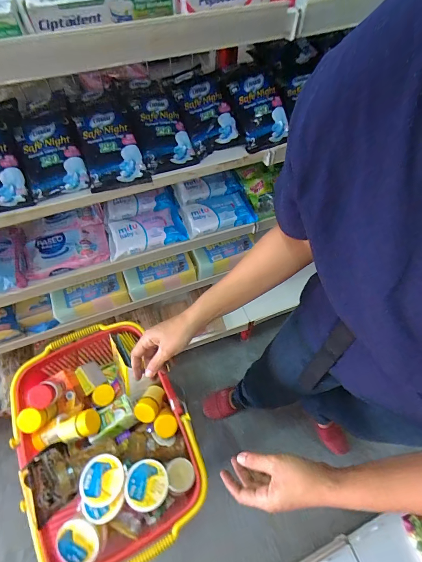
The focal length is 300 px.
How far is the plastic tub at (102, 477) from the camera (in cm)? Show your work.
Endpoints: (102, 454), (102, 507)
Real size ≈ 9.0 cm
Apparent size = 507 − 454 = 53 px
Distance = focal length × real size ÷ apparent size = 300 × 9.0 ÷ 53 = 50.9 cm
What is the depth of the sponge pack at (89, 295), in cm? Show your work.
Endpoints: (52, 310), (126, 287)
Real size ≈ 22.7 cm
Apparent size = √((126 − 52)² + (310 − 287)²) = 77 px
Distance = focal length × real size ÷ apparent size = 300 × 22.7 ÷ 77 = 88.4 cm
